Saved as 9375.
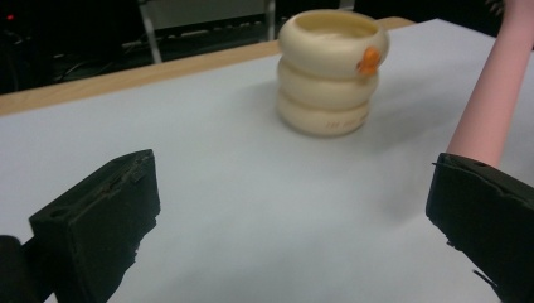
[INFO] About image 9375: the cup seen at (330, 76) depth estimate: 9.4 inches
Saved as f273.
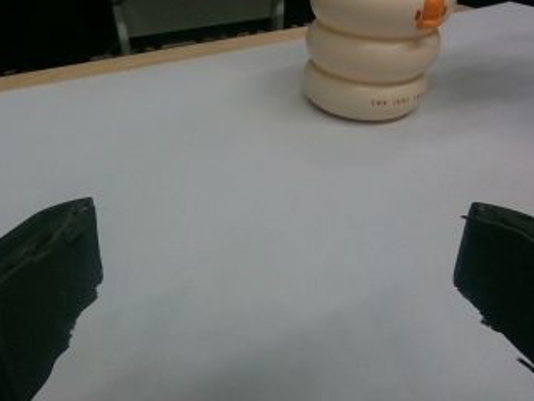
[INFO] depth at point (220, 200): 8.9 inches
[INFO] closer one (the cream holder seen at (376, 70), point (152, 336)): point (152, 336)
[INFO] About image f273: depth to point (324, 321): 6.6 inches
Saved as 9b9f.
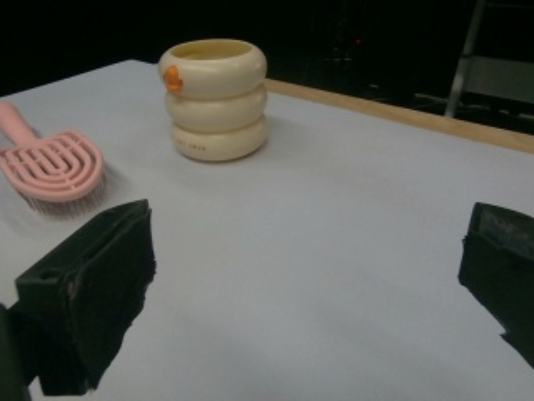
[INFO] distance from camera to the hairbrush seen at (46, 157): 12.5 inches
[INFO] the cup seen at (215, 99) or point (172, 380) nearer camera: point (172, 380)
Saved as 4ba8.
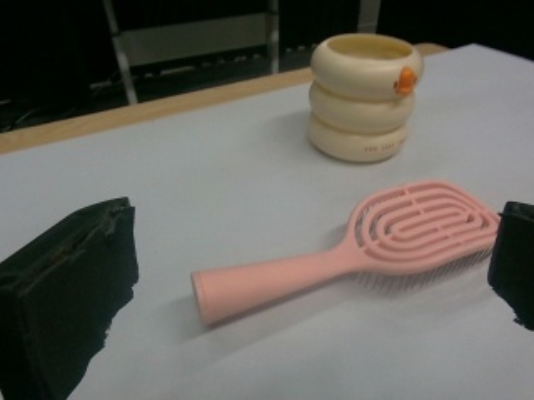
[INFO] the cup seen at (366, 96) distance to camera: 12.2 inches
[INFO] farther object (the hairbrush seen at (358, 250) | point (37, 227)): point (37, 227)
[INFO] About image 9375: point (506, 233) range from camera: 2.5 inches
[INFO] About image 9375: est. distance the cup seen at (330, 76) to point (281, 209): 4.8 inches
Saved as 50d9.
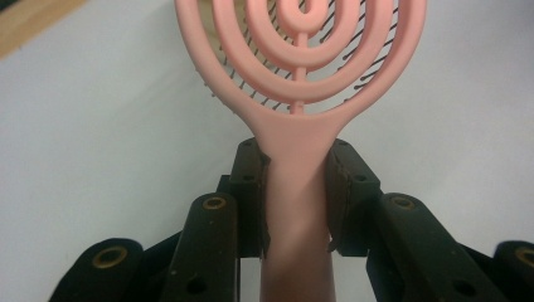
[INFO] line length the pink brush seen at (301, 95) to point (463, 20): 9.6 inches
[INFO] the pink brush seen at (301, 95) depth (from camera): 2.9 inches
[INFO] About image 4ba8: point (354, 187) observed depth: 12.9 inches
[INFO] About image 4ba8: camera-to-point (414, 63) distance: 12.0 inches
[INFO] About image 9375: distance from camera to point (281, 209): 8.7 inches
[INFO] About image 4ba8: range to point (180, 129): 16.3 inches
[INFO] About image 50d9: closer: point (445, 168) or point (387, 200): point (387, 200)
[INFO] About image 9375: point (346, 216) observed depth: 8.6 inches
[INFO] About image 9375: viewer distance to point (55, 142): 10.9 inches
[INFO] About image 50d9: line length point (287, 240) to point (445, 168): 6.4 inches
